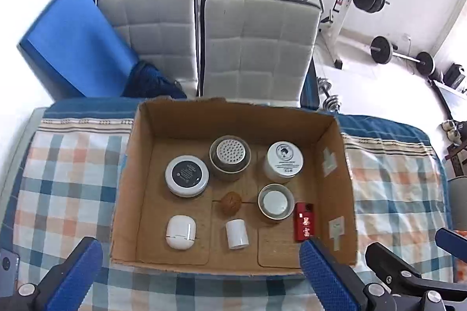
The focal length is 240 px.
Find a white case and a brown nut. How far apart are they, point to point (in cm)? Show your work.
White case: pixel (180, 233), depth ≈ 36.3 cm
Brown nut: pixel (232, 202), depth ≈ 39.8 cm
Offset across the image ≈ 9.4 cm
Depth offset = 39.8 - 36.3 = 3.5 cm
Total distance = sqrt(offset across the image^2 + depth offset^2) = sqrt(9.4^2 + 3.5^2) = 10.0 cm
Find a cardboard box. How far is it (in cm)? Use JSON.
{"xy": [343, 176], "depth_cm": 33.4}
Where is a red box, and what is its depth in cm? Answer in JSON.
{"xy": [305, 225], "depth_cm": 38.0}
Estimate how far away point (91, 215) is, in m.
0.40
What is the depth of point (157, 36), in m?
0.79
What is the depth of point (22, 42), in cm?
42.2
